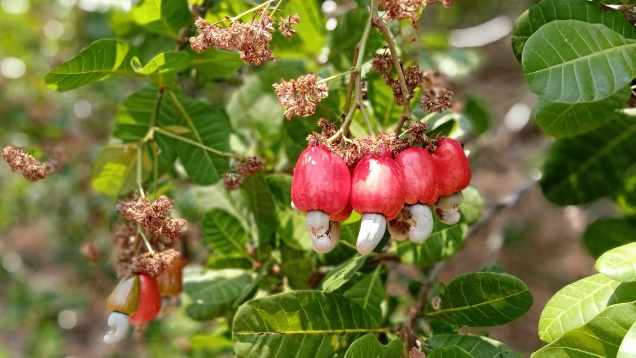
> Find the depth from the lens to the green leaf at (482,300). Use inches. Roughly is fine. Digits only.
35
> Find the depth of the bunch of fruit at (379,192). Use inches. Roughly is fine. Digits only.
30
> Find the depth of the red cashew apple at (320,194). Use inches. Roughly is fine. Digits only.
30
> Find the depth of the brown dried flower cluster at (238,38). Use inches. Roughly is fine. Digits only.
32
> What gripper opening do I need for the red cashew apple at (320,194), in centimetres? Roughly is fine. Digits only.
5
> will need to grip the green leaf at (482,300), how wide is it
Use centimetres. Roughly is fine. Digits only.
6
